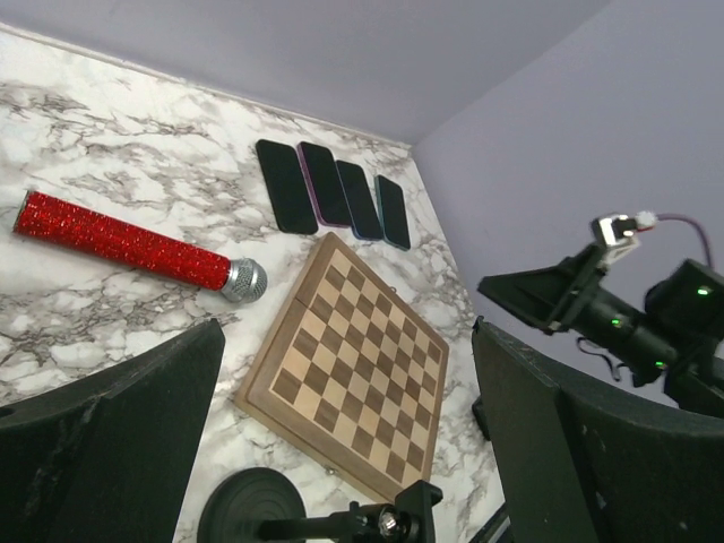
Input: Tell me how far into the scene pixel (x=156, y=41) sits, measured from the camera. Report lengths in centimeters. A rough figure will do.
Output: 52 cm
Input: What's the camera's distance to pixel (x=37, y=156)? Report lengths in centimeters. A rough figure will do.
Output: 41 cm
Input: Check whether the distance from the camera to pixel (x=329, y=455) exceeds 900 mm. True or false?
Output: false
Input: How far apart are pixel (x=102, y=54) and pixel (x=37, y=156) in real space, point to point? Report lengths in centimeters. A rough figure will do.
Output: 17 cm
